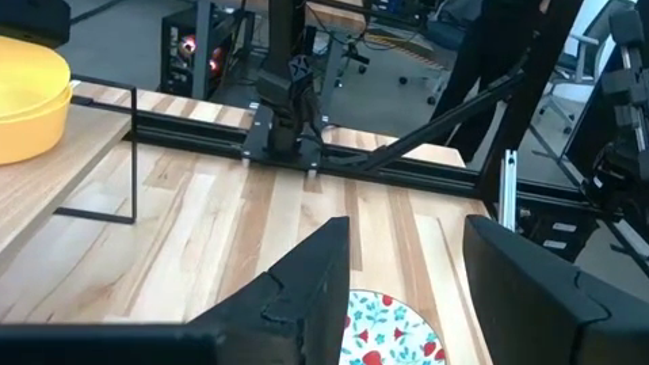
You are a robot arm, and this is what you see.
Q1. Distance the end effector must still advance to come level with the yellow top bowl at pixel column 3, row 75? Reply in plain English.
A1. Estimated 0.286 meters.

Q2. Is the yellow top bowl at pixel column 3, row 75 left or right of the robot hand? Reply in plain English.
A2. My answer: left.

